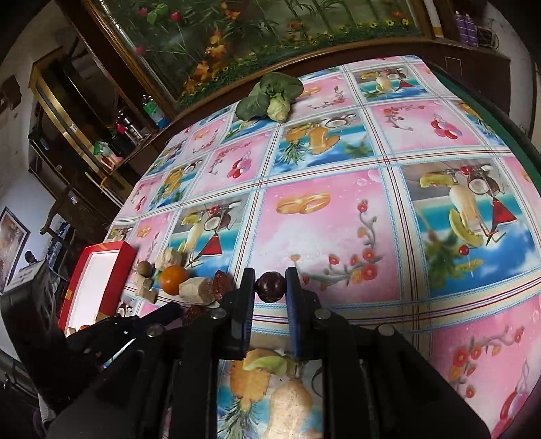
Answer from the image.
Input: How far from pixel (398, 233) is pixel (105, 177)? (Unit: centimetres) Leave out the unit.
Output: 240.2
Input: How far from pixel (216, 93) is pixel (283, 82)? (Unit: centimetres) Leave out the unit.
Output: 101.0
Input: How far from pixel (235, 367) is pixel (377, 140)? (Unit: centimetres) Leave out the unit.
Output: 26.1
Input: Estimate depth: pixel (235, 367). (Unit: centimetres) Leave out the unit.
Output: 12.5
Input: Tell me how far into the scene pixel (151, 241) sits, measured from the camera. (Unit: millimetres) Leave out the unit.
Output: 287
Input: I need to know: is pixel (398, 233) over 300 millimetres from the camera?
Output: no
